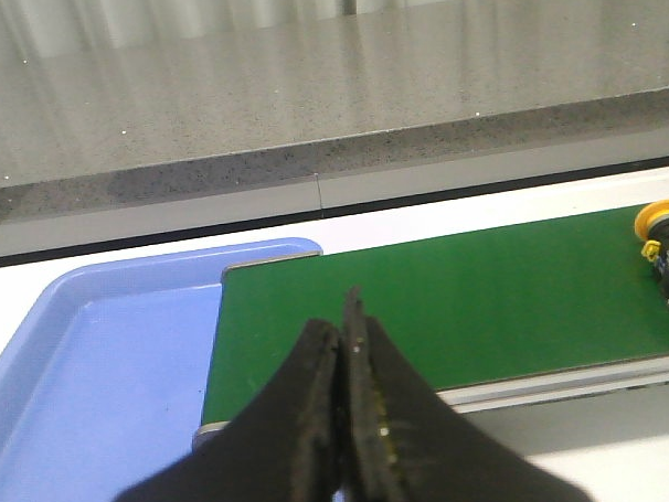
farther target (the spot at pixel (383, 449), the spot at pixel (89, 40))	The spot at pixel (89, 40)
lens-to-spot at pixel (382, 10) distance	1123 millimetres
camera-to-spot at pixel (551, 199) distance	579 millimetres
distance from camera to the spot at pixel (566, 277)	369 millimetres
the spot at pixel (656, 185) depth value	568 millimetres
